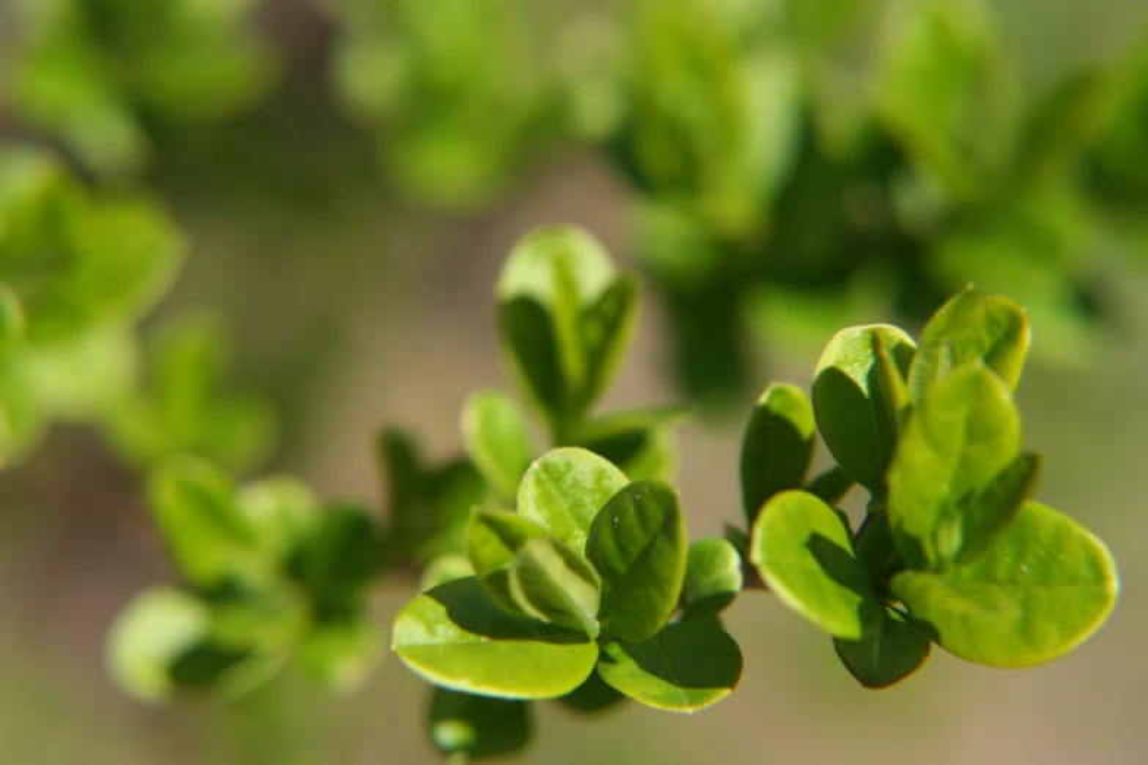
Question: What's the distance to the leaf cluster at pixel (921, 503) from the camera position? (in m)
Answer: 0.128 m

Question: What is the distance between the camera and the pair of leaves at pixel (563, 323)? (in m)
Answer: 0.159 m

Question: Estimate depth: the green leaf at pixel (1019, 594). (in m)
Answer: 0.132 m

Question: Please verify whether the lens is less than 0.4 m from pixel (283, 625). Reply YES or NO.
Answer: YES

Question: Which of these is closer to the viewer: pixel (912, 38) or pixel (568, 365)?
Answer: pixel (568, 365)

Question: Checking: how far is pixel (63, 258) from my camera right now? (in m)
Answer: 0.179 m

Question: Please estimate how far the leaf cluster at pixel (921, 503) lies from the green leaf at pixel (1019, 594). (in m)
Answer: 0.012 m

